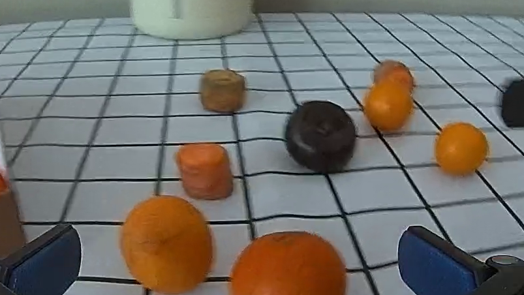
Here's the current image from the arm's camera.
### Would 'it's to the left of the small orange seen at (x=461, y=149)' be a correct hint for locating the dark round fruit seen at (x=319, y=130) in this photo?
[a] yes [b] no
[a]

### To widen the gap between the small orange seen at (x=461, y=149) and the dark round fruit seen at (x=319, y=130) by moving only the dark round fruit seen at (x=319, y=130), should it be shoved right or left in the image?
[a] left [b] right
[a]

